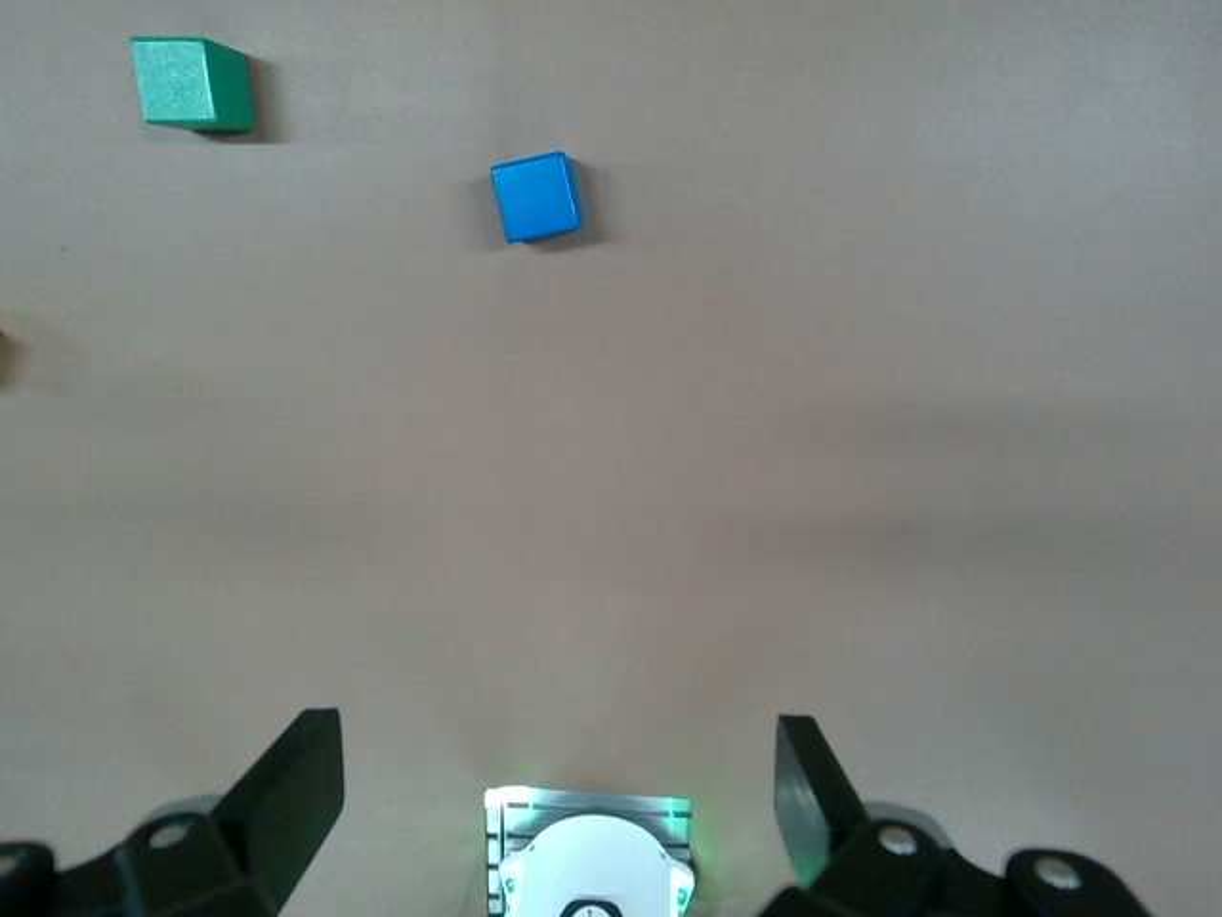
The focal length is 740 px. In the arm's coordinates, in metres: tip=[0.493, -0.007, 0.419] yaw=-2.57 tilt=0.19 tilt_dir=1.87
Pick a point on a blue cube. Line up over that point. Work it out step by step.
Blue cube: pixel (537, 190)
Where the gripper would land: (624, 378)
Gap right in the image ≈ -0.054 m
Gap up in the image ≈ 0.134 m
Image right, in the arm's axes = (cos(yaw), sin(yaw)) = (cos(-2.57), sin(-2.57)) = (-0.841, -0.541)
Image up, in the arm's axes = (-sin(yaw), cos(yaw)) = (0.541, -0.841)
Move = gap right · image right + gap up · image up = -0.054 · (-0.841, -0.541) + 0.134 · (0.541, -0.841) = (0.118, -0.083) m
New position = tip + move = (0.493, -0.007) + (0.118, -0.083) = (0.611, -0.090) m
Distance to move = √(0.118² + (-0.083)²) = 0.144 m
Lined up before the move (within 0.02 m)? 0.144 ≥ 0.02, so no
